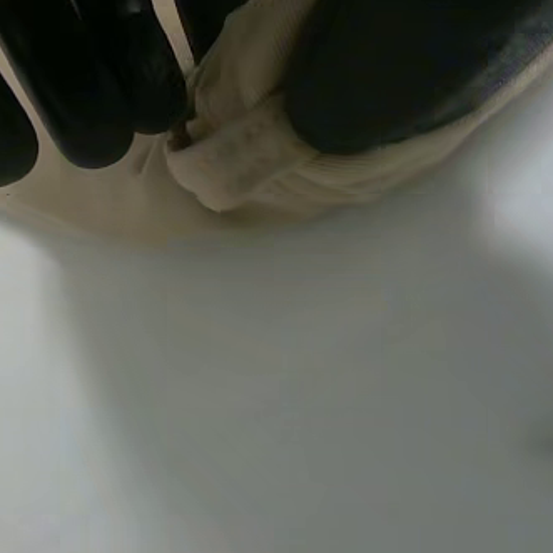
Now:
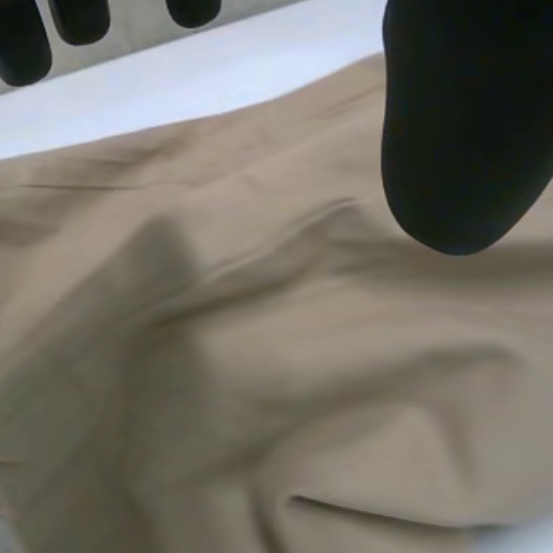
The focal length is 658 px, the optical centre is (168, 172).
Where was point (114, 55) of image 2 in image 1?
out of view
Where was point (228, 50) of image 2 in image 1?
out of view
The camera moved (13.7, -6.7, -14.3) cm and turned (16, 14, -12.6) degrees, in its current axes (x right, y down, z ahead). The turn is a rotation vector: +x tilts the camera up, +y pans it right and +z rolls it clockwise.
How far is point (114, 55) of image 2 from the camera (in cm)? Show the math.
In image 1: out of view, so can't triangulate
Depth by eye ≈ 80.5 cm
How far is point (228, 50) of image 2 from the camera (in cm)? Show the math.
In image 1: out of view, so can't triangulate
Depth by eye ≈ 75.8 cm
